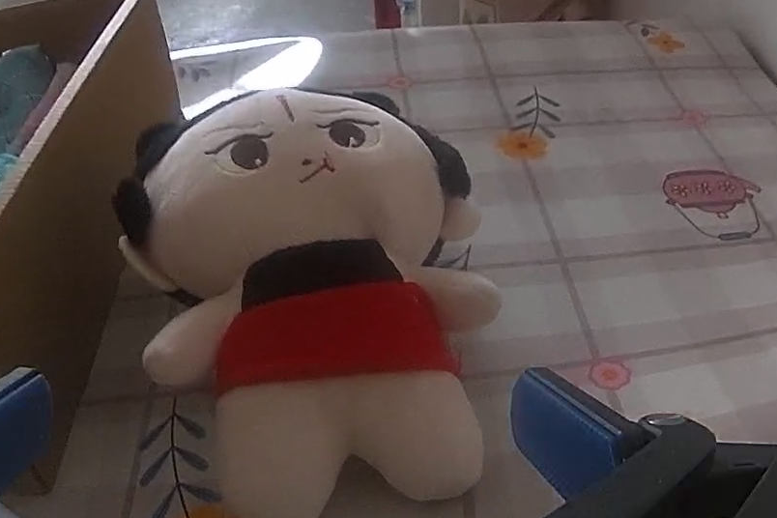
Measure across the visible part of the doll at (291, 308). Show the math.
Actual span ≈ 11.5 cm
Endpoints: (150, 341), (459, 270)
Span in the image = sqrt((459 - 150)^2 + (341 - 270)^2) = 317 px
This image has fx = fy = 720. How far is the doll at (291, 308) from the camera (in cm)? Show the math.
Depth = focal length * actual span / span in the image = 720 * 11.5 / 317 = 26.1 cm
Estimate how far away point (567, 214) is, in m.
0.35
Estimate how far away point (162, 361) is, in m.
0.25
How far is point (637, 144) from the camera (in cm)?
38.7
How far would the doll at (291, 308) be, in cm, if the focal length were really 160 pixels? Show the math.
Depth = focal length * actual span / span in the image = 160 * 11.5 / 317 = 5.8 cm
